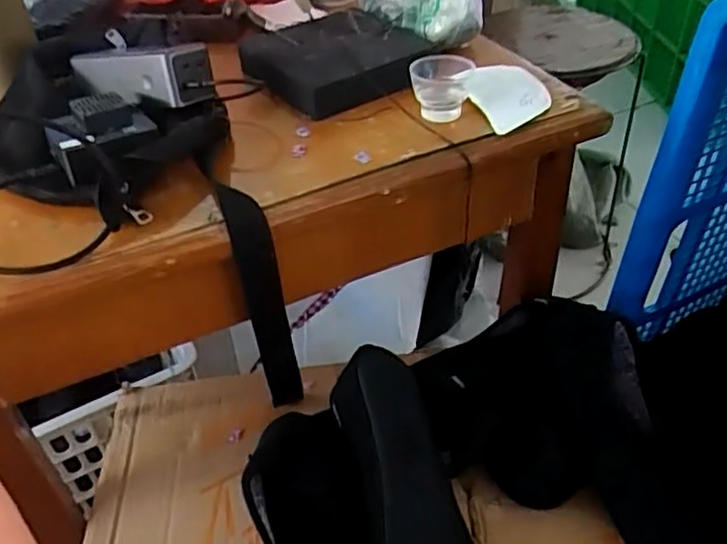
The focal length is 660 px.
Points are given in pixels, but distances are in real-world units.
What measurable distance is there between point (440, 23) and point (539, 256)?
267 mm

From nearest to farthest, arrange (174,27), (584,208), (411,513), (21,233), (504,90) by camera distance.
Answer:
(21,233) < (411,513) < (504,90) < (174,27) < (584,208)

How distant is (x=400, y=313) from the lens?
105.3 centimetres

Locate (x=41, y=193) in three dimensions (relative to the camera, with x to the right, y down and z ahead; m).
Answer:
(-0.247, -0.060, 0.503)

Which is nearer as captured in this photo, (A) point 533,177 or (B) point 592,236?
(A) point 533,177

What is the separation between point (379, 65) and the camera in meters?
0.600

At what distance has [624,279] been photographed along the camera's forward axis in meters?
0.770

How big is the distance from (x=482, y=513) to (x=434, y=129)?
1.140 ft

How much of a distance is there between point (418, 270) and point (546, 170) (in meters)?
0.420

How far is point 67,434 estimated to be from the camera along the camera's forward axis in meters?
0.757

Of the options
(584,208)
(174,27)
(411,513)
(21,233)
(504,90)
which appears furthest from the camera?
(584,208)

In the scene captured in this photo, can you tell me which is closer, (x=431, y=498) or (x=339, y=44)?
(x=431, y=498)

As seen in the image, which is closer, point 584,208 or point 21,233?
point 21,233

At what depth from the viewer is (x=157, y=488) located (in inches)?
25.48

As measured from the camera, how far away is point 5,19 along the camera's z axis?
63.3cm

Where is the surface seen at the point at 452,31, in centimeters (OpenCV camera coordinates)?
(9.1, -24.7, 67.3)

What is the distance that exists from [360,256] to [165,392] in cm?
30.7

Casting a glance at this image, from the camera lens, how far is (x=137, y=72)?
21.81 inches

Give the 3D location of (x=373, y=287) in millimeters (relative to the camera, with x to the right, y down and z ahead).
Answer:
(16, 25, 1050)

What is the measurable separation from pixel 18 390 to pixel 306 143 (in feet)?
0.991

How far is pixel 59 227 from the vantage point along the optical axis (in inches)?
19.41

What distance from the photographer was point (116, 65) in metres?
0.563

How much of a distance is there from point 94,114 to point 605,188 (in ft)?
3.388
